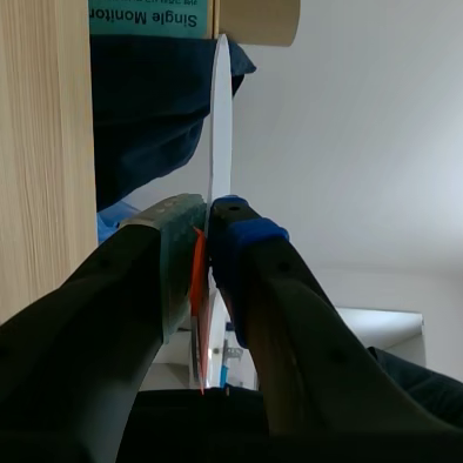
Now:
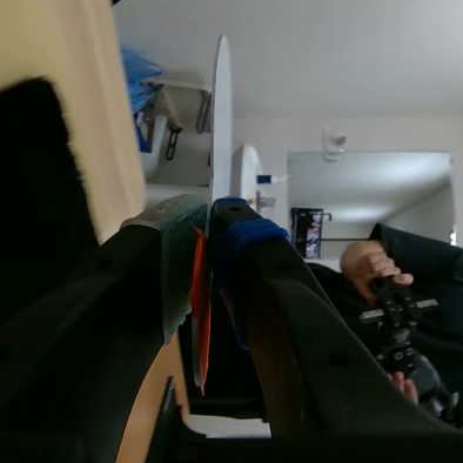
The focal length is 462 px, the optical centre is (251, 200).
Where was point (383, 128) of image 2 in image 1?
[356, 283]
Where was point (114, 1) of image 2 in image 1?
[101, 207]
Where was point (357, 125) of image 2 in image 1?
[331, 278]
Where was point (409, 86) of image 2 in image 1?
[383, 248]
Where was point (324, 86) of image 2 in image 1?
[301, 240]
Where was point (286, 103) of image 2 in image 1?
hidden
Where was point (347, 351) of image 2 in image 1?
on the gripper
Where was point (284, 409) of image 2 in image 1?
on the gripper
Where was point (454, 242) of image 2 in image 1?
hidden
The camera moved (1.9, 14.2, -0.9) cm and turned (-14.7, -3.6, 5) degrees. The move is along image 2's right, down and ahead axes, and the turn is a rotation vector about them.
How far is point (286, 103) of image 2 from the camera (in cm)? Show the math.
Match in image 1: hidden, so can't triangulate
Estimated depth ~ 236.4 cm
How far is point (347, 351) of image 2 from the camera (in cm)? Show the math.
Match in image 1: it moves with the camera, so can't triangulate
Estimated depth ~ 6.8 cm
